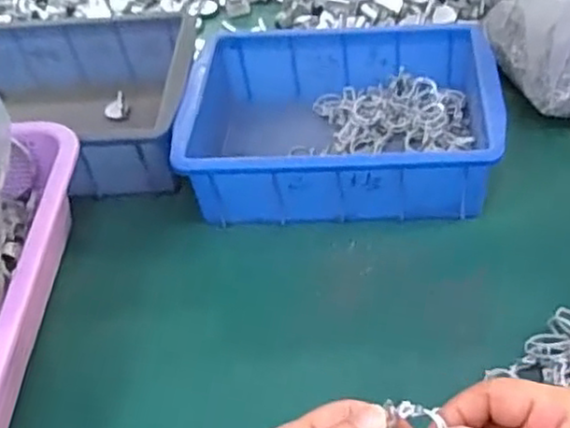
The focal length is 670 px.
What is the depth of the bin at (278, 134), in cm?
55.1
